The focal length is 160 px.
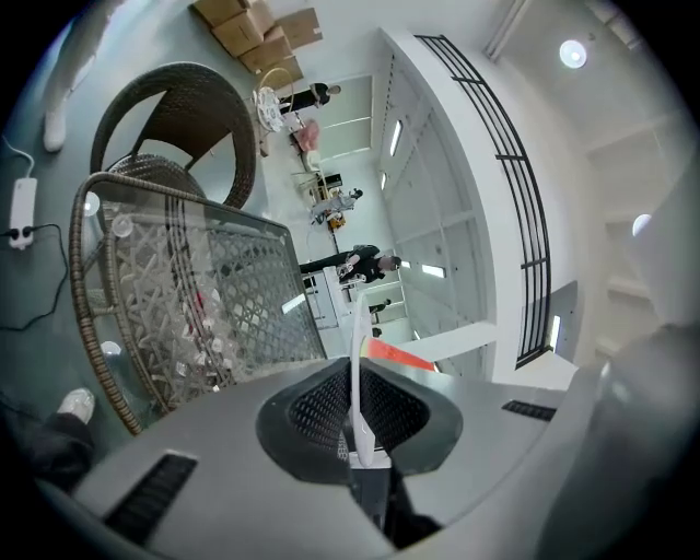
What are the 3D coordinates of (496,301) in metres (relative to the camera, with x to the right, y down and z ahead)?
(1.649, 0.266, 1.520)

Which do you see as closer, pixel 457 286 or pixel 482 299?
pixel 482 299

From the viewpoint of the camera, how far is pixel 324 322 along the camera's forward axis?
178.0 centimetres

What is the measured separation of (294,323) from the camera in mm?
508

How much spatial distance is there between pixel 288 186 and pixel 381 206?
10.485ft

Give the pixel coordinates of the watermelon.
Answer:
(399, 354)

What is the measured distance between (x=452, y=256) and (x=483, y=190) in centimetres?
156.0

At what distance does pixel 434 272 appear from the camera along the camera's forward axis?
301.5 cm

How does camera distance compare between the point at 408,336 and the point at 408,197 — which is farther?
the point at 408,336

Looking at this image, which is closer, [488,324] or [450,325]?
[488,324]

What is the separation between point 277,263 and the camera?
1.627ft

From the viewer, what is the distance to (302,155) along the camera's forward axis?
4.039 m

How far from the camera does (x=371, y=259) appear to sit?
83.69 inches

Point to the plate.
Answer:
(358, 372)

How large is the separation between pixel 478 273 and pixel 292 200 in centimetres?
352.9

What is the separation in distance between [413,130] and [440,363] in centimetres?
556.1

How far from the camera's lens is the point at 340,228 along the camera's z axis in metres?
5.359

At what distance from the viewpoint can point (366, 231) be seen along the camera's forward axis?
17.441 feet

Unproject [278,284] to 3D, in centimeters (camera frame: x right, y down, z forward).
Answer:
(-22.0, 2.1, 47.5)
